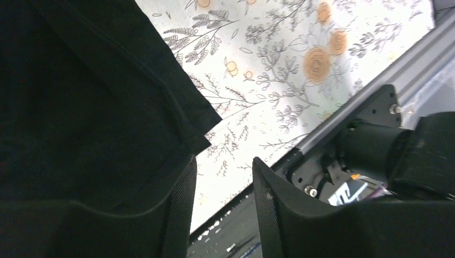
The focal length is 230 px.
Q: Test item: indicate whether the black cloth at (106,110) is located left or right of the gripper.
A: I'd say left.
Q: What's the range from the camera to the black cloth?
A: 17.4 centimetres or so.
